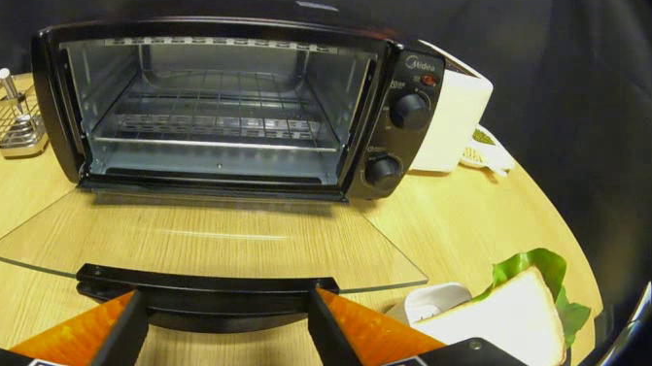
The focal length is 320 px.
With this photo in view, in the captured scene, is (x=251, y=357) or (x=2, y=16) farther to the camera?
(x=2, y=16)

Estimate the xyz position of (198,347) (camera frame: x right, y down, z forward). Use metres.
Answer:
(-0.079, 0.135, 0.184)

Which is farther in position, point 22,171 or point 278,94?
point 278,94

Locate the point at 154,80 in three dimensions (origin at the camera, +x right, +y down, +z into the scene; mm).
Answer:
(-226, -165, 368)

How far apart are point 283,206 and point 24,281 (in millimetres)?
260

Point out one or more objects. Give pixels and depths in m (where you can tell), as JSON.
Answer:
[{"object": "white appliance", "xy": [455, 117], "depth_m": 0.378}, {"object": "small wire basket", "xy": [19, 122]}]

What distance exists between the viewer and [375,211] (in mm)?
357

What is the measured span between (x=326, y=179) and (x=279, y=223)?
0.068m

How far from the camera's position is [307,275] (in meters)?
0.266

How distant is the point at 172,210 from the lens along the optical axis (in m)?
0.272

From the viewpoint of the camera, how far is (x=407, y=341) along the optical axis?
10.3 cm

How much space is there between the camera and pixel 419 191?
0.412m

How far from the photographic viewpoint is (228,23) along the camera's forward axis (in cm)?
18.1

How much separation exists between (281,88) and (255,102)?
60 millimetres

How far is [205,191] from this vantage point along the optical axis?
0.272 m

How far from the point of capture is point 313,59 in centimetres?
39.4

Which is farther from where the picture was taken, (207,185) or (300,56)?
(300,56)

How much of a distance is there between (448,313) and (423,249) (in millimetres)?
119
